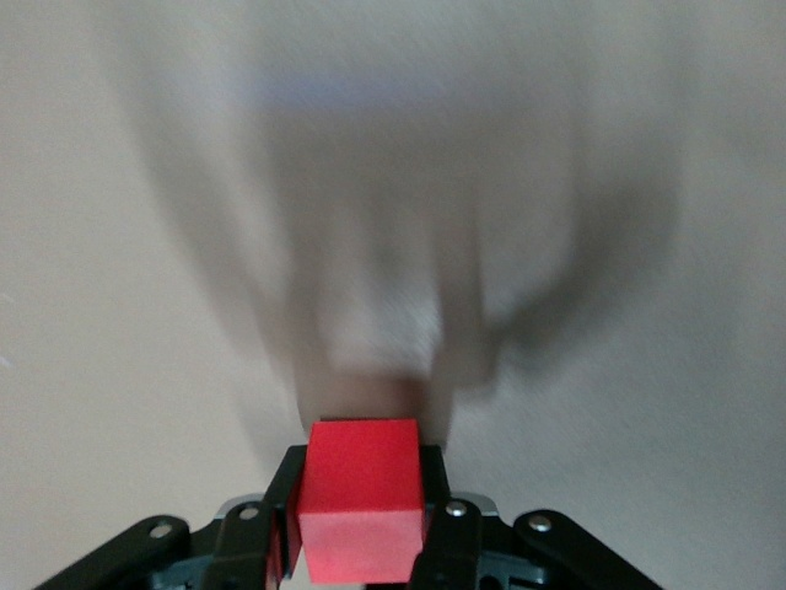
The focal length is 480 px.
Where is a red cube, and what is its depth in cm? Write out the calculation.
Pixel: (364, 515)
Opposite edges: (297, 503), (424, 499)
Apparent span = sqrt((424 - 297)**2 + (503 - 499)**2) = 127 px
Real span ~ 3.5 cm
Depth = focal length * real span / apparent span = 480 * 3.5 / 127 = 13.2 cm
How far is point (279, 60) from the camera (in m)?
0.11
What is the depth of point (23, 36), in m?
0.12
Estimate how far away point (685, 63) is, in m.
0.10
